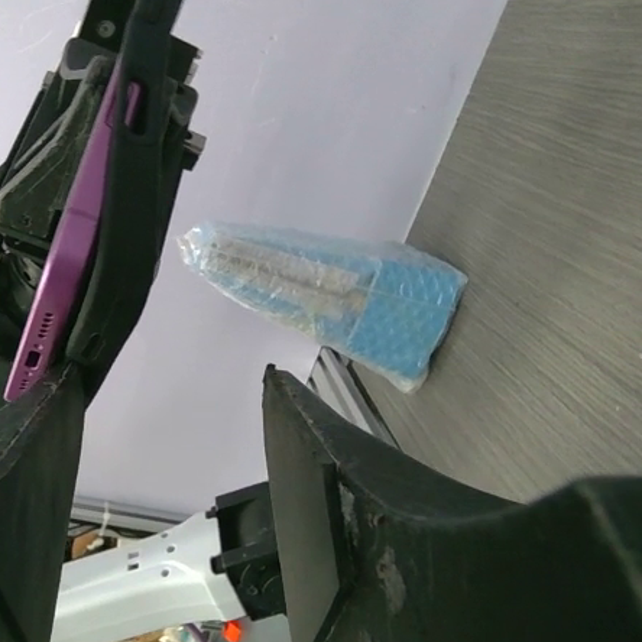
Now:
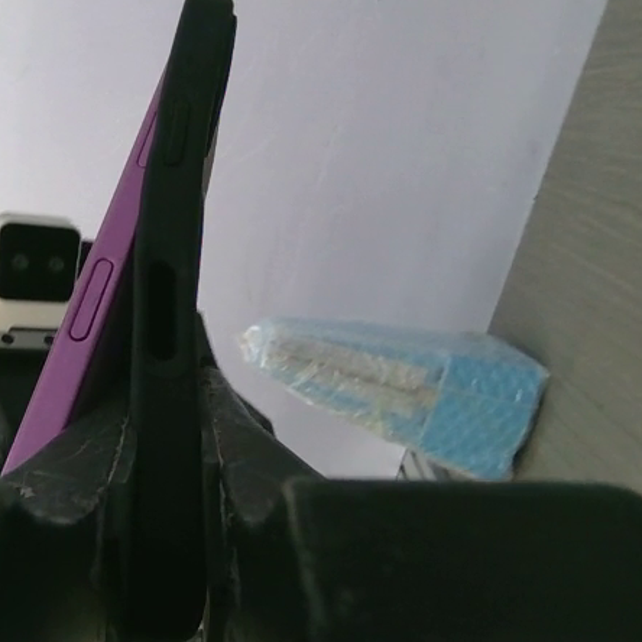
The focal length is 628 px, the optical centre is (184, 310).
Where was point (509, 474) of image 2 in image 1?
[426, 371]
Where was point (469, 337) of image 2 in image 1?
[393, 246]
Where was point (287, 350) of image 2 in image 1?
[227, 253]
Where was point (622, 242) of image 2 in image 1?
[544, 155]
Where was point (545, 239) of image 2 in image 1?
[466, 156]
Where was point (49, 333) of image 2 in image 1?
hidden
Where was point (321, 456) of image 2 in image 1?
[237, 368]
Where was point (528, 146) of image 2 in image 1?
[449, 71]
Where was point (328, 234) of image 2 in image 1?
[258, 147]
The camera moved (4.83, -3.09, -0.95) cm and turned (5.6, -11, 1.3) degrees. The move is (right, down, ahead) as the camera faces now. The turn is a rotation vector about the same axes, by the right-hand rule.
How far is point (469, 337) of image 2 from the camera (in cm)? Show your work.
Same point in image 1: (393, 246)
Lens distortion: small
Corrected for the turn = (393, 246) rotated by (-5.6, 11, -1.3) degrees = (535, 298)
Disparity in x = 535 - 469 = 66 px
Pixels from centre = 535 - 184 = 351 px
Depth = (focal length × move right - pixels from centre × move ahead) / disparity = (628 × 4.83 - 351 × (-0.95)) / 66 = (3033.24 - (-333.45)) / 66 = 3366.69 / 66 = 51.0 cm
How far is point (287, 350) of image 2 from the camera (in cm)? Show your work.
Same point in image 1: (227, 253)
Lens distortion: small
Corrected for the turn = (227, 253) rotated by (-5.6, 11, -1.3) degrees = (350, 311)
Disparity in x = 350 - 287 = 63 px
Pixels from centre = 350 - 184 = 166 px
Depth = (focal length × move right - pixels from centre × move ahead) / disparity = (628 × 4.83 - 166 × (-0.95)) / 63 = (3033.24 - (-157.7)) / 63 = 3190.94 / 63 = 50.6 cm
